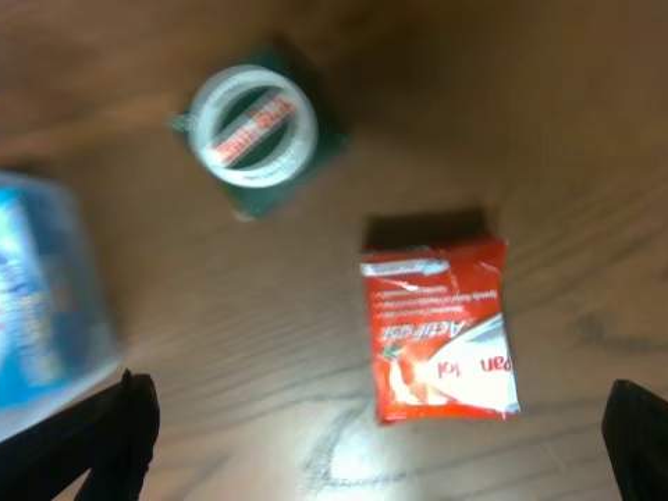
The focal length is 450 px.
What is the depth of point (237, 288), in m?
0.24
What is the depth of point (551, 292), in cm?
24.4
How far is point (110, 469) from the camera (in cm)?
8.2
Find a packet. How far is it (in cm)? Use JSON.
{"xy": [441, 356], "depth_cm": 20.8}
